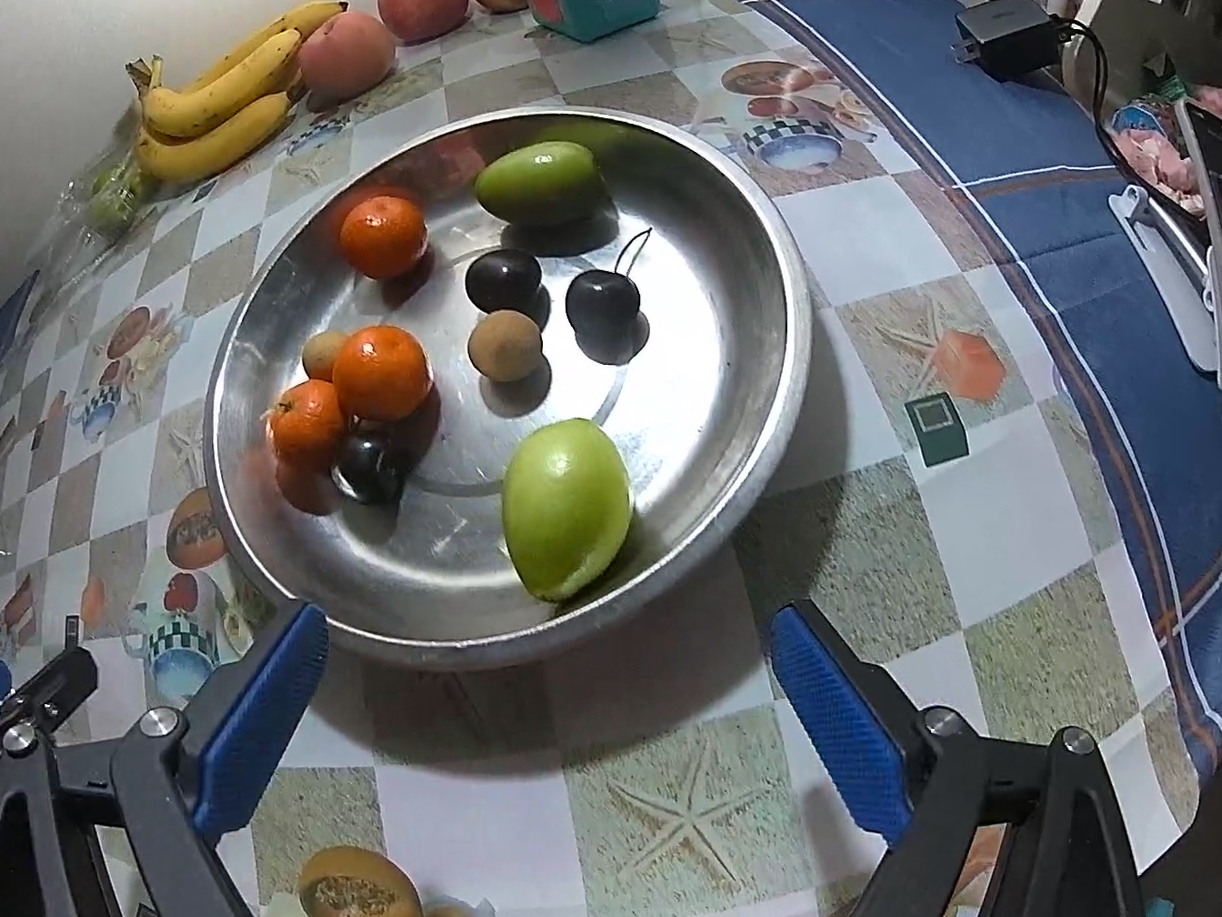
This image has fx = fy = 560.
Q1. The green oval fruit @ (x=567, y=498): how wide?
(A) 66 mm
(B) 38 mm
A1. (B) 38 mm

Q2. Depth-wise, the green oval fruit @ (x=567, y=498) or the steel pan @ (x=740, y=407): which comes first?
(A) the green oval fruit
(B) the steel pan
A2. (A) the green oval fruit

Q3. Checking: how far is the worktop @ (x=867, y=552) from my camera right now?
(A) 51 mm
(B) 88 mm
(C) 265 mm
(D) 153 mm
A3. (D) 153 mm

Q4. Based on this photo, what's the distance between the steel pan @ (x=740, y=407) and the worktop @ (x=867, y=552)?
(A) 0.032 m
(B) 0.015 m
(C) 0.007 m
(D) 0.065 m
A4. (D) 0.065 m

